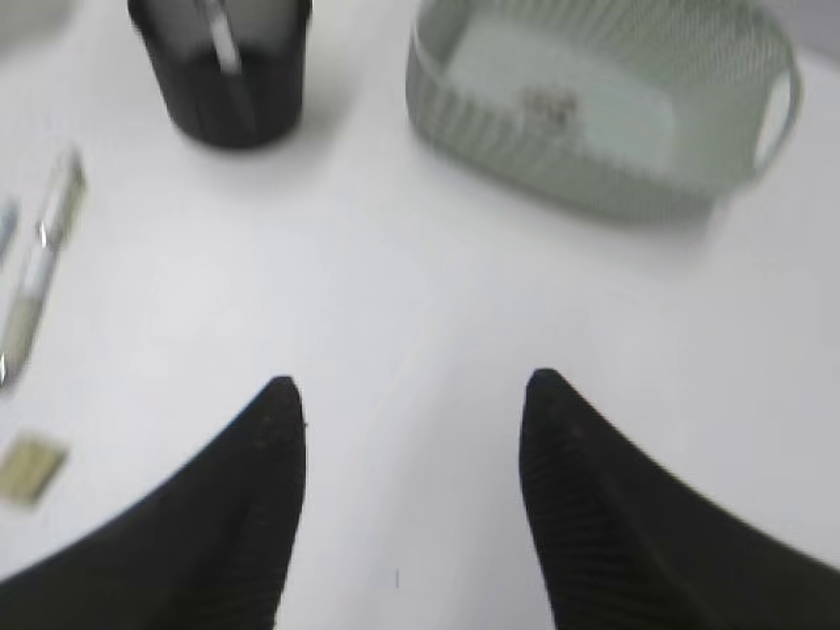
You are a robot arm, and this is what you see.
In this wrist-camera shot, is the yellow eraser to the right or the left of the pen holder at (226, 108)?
left

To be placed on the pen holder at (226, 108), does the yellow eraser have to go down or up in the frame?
up

